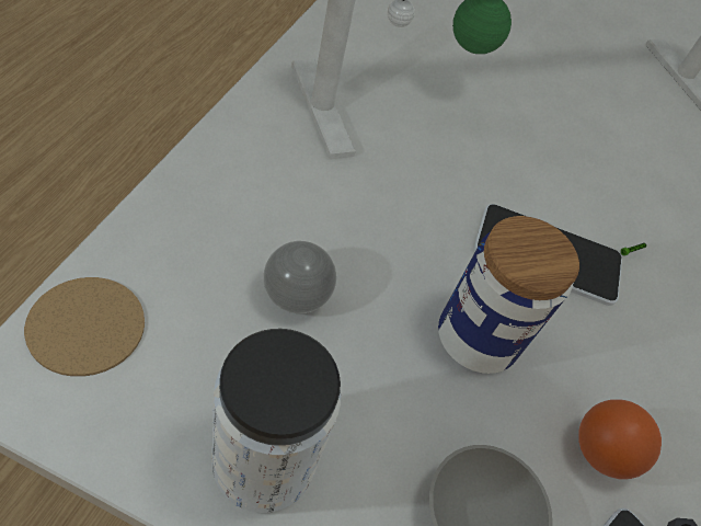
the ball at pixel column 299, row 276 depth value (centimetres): 57.9
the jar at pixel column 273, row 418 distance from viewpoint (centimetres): 40.5
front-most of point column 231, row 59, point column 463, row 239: point column 463, row 239
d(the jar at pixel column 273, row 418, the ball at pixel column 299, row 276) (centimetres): 19.3
